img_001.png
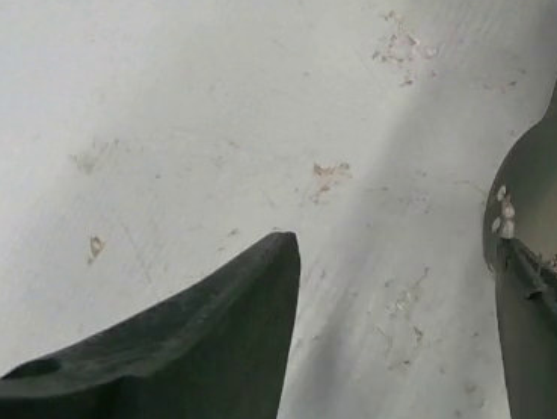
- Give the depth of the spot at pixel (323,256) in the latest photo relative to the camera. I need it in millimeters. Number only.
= 268
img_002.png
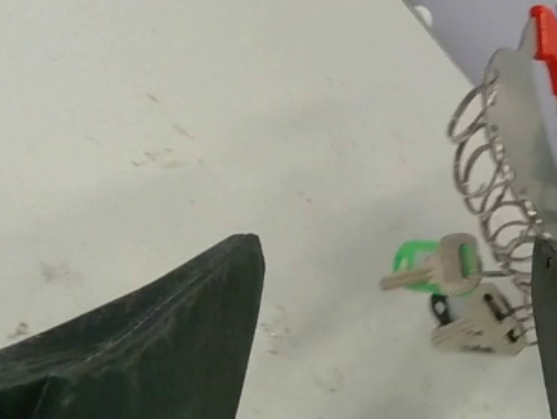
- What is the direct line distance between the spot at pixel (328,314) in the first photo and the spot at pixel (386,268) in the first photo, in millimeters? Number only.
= 29
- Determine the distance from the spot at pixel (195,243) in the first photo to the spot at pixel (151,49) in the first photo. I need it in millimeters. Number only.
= 90
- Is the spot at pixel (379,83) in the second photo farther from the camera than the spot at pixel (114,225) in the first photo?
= Yes.
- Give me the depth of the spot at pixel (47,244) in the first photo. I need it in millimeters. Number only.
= 282
